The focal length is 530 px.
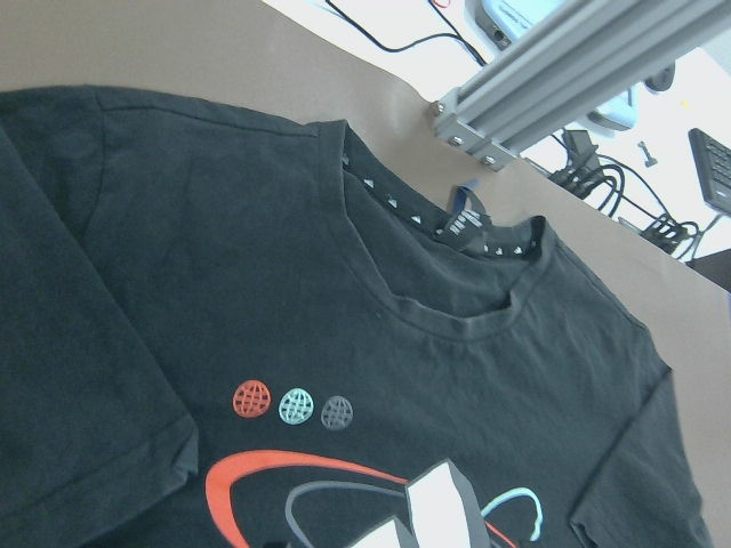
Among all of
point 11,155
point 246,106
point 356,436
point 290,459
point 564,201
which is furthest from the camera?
point 564,201

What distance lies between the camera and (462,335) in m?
0.339

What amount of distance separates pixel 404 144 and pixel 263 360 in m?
0.185

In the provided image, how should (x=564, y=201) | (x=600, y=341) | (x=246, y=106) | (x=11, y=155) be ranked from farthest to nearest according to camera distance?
1. (x=564, y=201)
2. (x=600, y=341)
3. (x=246, y=106)
4. (x=11, y=155)

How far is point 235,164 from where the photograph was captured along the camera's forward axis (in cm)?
28.5

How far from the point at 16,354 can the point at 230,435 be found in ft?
0.306

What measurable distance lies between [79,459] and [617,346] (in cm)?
38.8

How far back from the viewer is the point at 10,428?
0.192m

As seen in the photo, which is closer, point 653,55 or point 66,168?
point 66,168

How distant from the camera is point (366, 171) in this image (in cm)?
33.6

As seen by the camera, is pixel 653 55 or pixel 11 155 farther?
pixel 653 55

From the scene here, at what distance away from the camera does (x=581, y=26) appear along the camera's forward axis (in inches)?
11.36

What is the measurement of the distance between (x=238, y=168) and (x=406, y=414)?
0.541ft

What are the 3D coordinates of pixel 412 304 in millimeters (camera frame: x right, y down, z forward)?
(28, 17, 323)

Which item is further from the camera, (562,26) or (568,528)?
(568,528)

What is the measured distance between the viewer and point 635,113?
0.758 metres

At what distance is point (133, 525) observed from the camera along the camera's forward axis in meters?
0.214

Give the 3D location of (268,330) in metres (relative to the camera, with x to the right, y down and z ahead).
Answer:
(-0.049, 0.027, 0.269)

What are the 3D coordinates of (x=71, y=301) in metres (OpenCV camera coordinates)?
(-0.123, 0.010, 0.221)

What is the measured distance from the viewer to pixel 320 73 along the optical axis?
1.125ft

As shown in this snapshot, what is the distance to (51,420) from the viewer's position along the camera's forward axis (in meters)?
0.200

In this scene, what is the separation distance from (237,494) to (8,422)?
97 mm

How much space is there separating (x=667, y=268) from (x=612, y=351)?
157 millimetres
